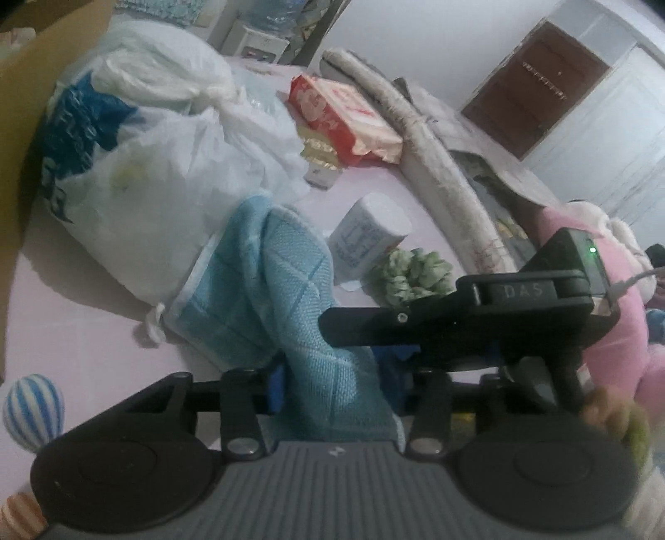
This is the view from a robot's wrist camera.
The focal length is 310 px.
nearer item, the white plastic bag near x=137, y=195 vs point x=420, y=255 ... white plastic bag near x=137, y=195
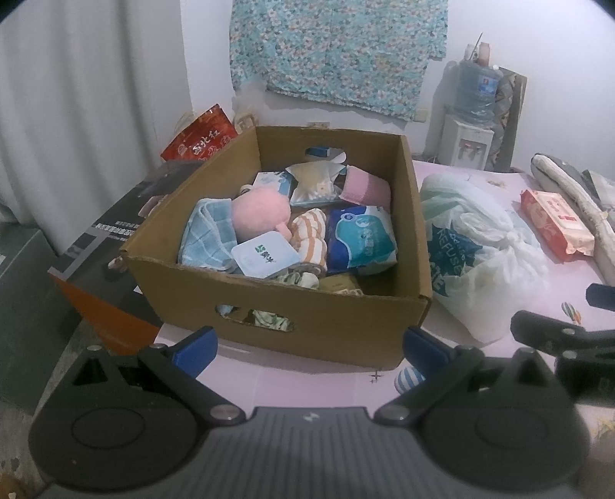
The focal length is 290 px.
nearer item, the cardboard box near x=307, y=338 vs point x=257, y=71 ... cardboard box near x=307, y=338
